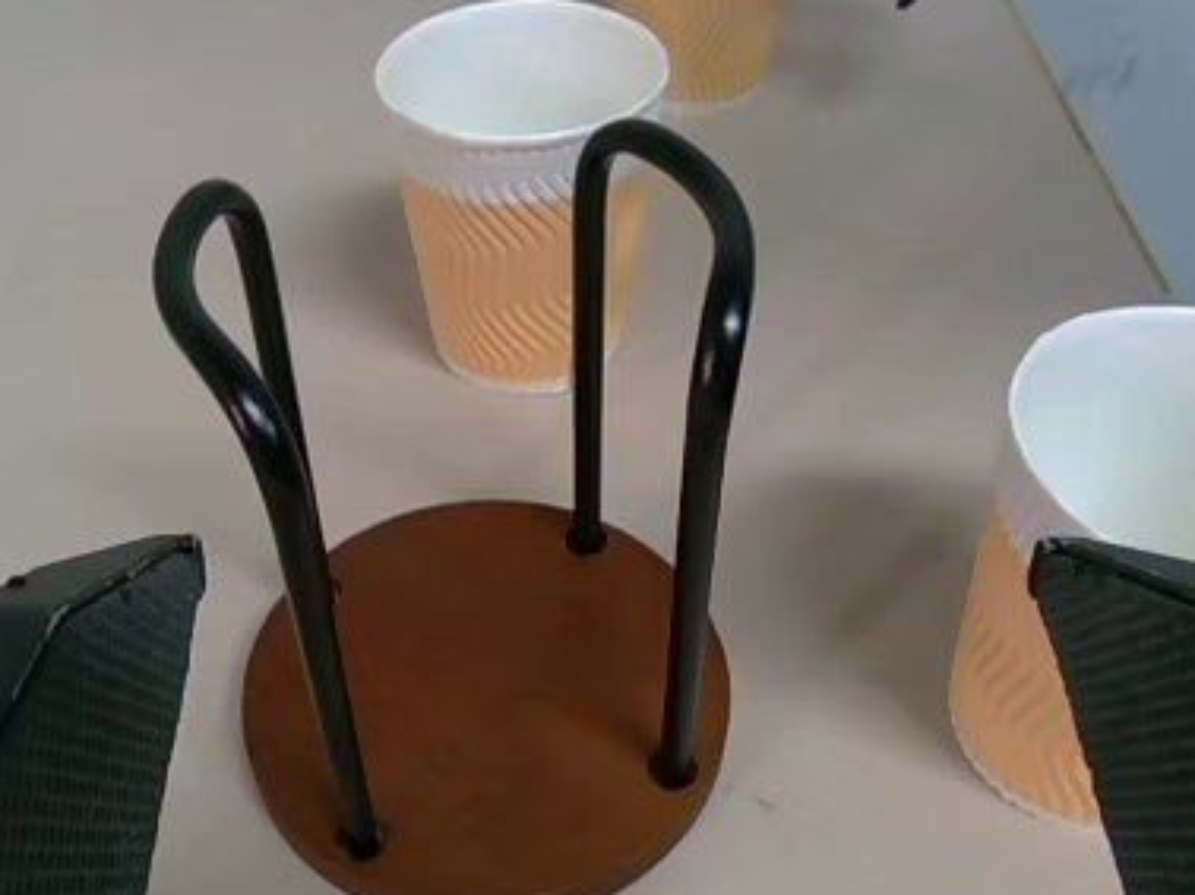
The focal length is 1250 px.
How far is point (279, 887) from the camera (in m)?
0.245
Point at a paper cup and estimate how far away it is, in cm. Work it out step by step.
Location: (497, 90)
Endpoints: (434, 339), (547, 0)
Size in the image = √((547 − 434)² + (339 − 0)²) = 357 px
Actual size ≈ 9.3 cm
Depth = focal length × actual size / size in the image = 1250 × 9.3 / 357 = 32.6 cm
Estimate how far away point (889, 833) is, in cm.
24.7
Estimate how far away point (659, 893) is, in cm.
24.0
